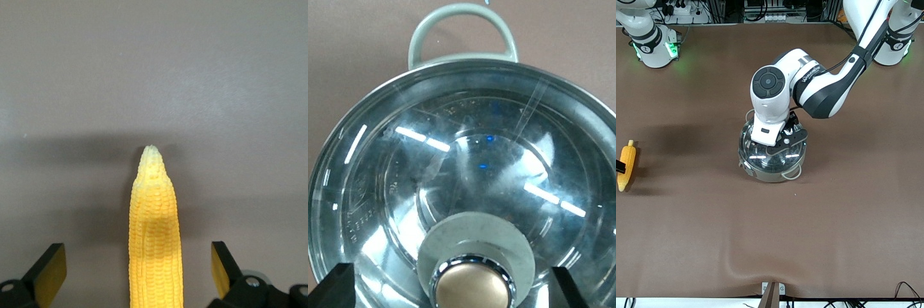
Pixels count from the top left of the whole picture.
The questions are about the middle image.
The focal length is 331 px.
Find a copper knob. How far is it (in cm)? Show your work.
Location: (472, 289)
Endpoints: (434, 295), (510, 295)
Span in pixels = 510 - 434 = 76 px
True span ~ 3.6 cm
Depth = focal length * true span / span in pixels = 331 * 3.6 / 76 = 15.7 cm
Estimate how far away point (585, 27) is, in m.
0.310
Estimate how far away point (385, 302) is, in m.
0.247
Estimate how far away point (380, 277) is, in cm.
25.0
